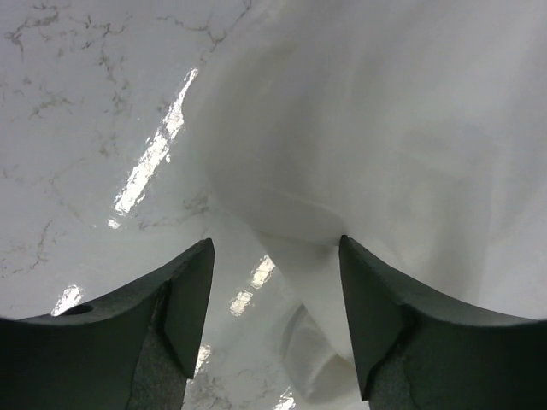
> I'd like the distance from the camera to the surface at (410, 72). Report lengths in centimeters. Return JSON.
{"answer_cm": 15.4}
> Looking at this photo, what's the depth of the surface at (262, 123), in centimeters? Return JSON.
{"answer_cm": 15.3}
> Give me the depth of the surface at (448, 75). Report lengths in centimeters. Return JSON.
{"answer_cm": 15.6}
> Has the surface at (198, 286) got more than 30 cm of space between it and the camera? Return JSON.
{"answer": false}
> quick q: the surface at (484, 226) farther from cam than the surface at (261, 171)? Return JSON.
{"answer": true}
